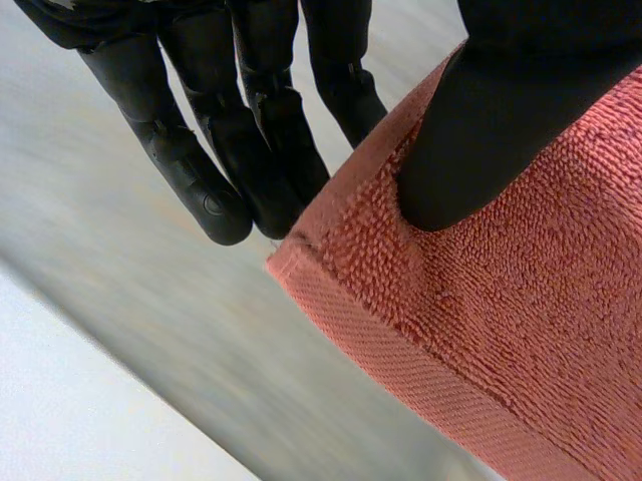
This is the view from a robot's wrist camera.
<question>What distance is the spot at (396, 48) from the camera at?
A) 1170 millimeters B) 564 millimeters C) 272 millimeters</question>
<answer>B)</answer>
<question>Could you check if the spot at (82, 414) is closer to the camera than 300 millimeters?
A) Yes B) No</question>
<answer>B)</answer>
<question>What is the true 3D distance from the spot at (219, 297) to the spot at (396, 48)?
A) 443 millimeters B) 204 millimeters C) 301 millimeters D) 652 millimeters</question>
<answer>A)</answer>
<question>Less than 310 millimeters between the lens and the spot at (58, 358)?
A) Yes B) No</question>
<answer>B)</answer>
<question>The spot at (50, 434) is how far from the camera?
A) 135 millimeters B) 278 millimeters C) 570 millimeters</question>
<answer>C)</answer>
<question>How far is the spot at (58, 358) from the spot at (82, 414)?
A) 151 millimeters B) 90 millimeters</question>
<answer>B)</answer>
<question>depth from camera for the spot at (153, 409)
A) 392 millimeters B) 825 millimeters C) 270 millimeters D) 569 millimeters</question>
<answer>D)</answer>
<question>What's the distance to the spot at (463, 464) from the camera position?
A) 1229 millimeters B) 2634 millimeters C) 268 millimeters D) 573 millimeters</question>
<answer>D)</answer>
